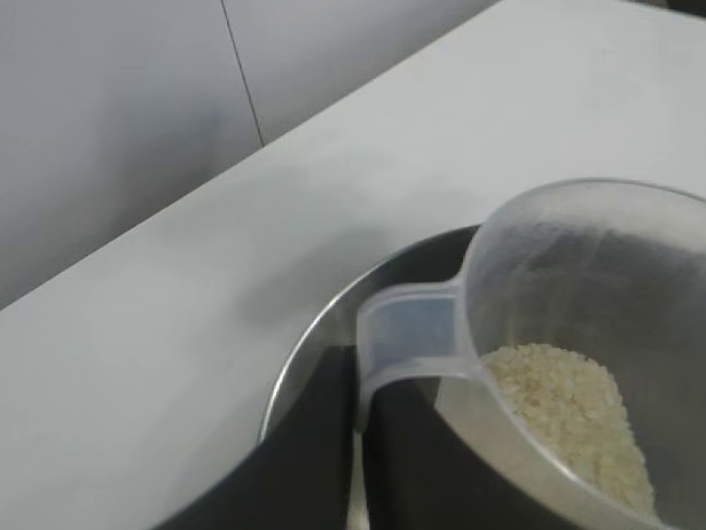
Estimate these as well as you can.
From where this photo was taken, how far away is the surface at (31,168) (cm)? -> From the lens, the surface at (31,168) is about 42.5 cm away.
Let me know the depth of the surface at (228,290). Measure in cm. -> The surface at (228,290) appears at a camera distance of 39.1 cm.
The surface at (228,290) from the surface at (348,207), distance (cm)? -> The estimated distance from the surface at (348,207) to the surface at (228,290) is 10.1 cm.
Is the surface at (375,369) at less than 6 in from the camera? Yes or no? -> yes
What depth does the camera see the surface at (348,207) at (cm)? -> The range from the camera to the surface at (348,207) is 41.7 cm.
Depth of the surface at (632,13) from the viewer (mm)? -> The surface at (632,13) appears at a camera distance of 521 mm.
